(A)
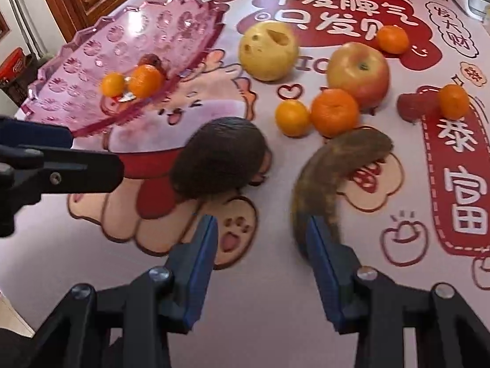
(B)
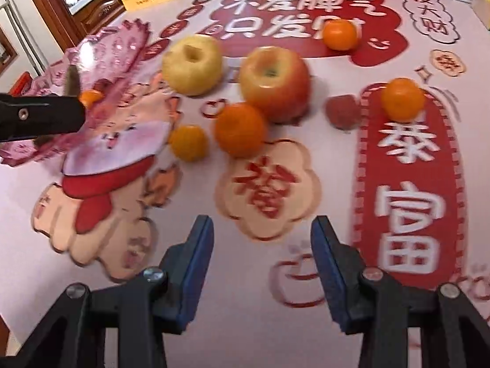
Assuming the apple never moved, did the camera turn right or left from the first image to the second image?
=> right
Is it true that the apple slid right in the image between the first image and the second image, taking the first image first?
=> no
